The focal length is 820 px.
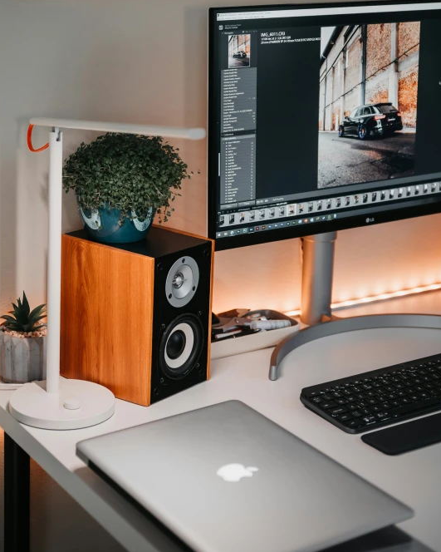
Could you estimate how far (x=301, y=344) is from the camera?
1.50 metres

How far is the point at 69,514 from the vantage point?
156cm

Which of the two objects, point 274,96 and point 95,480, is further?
point 274,96

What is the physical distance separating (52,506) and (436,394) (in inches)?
29.3

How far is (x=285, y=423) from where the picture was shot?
3.93 feet

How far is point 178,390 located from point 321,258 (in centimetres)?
47

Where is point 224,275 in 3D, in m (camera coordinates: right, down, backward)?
(0.01, 0.00, -1.62)

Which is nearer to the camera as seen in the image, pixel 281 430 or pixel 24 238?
pixel 281 430

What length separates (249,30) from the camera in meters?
1.28

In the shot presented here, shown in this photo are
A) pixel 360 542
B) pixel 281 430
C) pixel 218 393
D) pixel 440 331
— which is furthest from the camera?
pixel 440 331

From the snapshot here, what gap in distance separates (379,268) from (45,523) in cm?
90

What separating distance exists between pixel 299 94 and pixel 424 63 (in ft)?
0.98

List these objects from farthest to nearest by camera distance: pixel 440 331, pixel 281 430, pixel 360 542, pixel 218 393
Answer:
pixel 440 331 > pixel 218 393 > pixel 281 430 > pixel 360 542

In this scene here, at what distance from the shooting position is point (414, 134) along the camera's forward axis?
154 cm

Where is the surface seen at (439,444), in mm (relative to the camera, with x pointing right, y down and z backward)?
(307, 235, -1148)

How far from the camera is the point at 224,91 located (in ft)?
4.21

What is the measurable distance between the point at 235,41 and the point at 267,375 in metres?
0.54

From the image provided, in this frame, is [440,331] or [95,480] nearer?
[95,480]

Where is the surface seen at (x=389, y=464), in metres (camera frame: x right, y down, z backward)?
(0.23, 0.25, -1.09)

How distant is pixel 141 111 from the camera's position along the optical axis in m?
1.43

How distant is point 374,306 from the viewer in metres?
1.76

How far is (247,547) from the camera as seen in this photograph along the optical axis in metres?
0.84

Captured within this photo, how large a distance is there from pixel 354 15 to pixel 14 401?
2.77 ft
